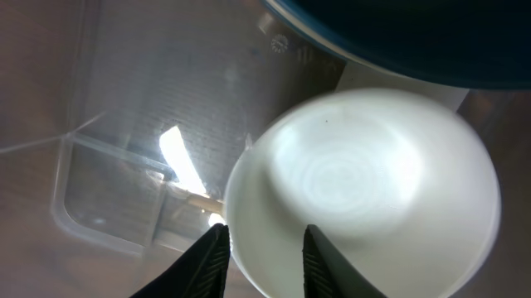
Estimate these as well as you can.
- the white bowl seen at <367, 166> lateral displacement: 2.3 in right
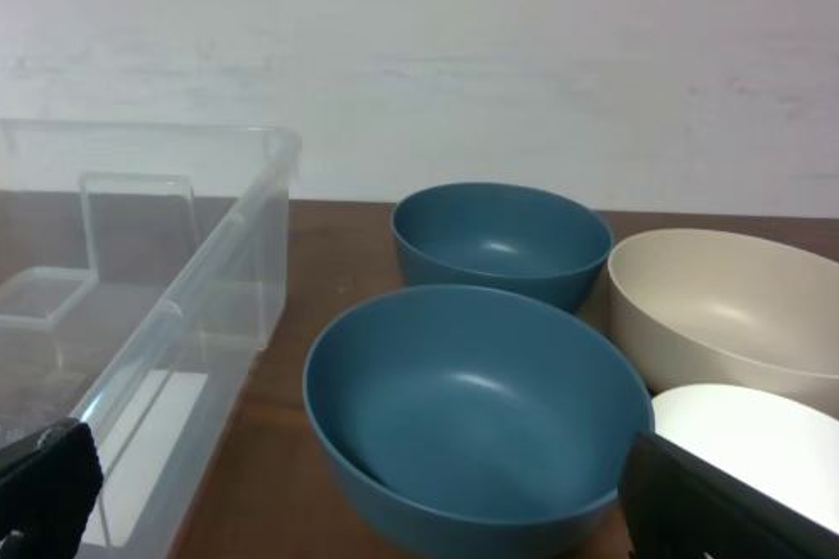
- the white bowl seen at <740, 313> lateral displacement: 11.5 in right
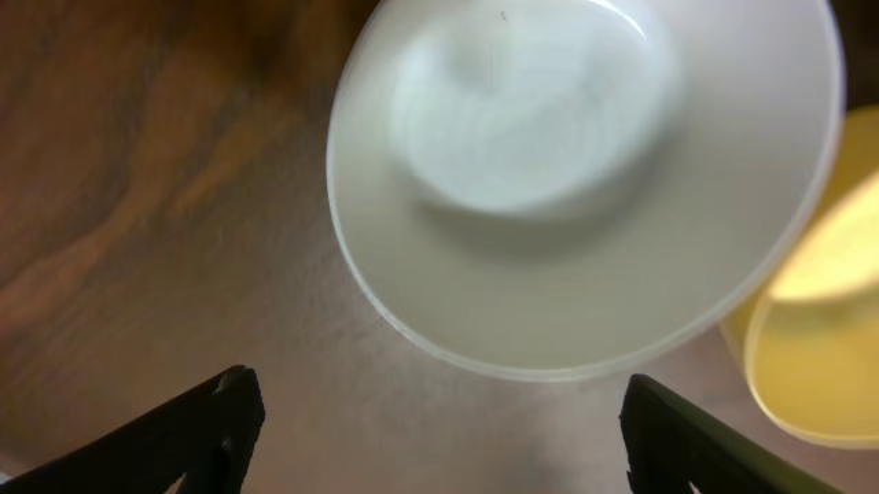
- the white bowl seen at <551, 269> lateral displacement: 1.6 in right
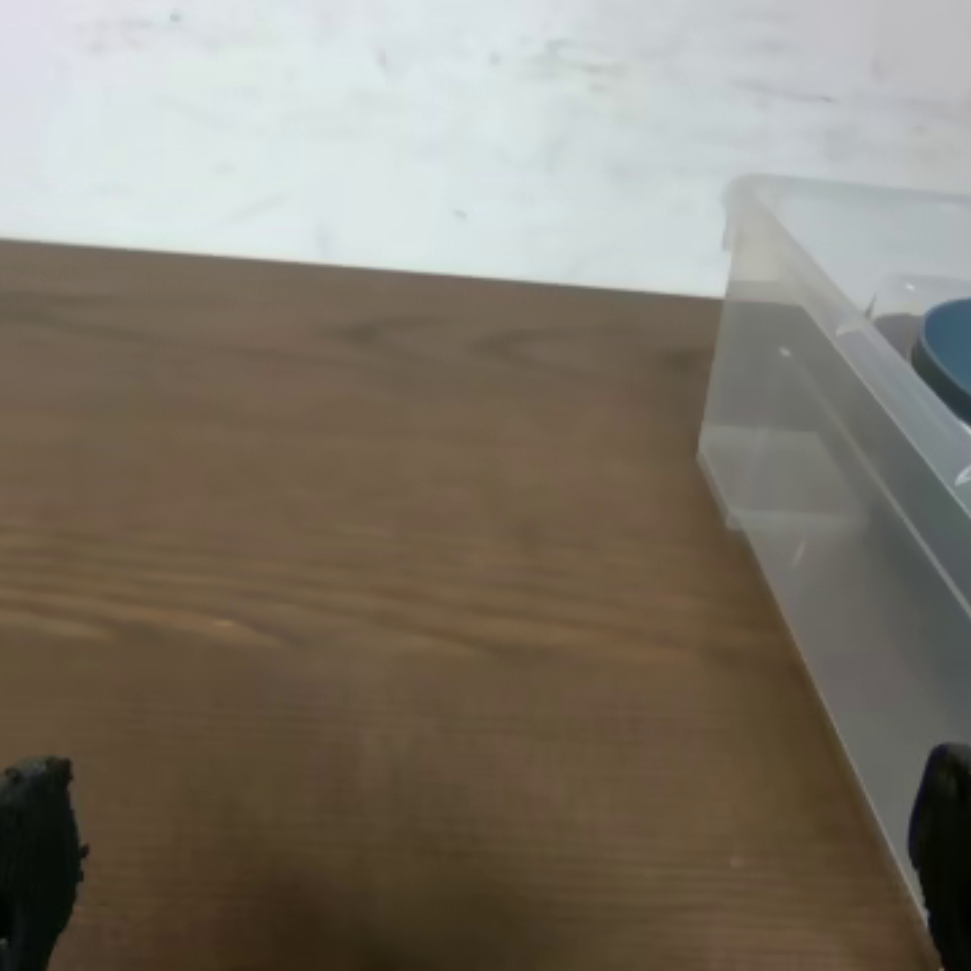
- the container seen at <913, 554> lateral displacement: 5.0 in right
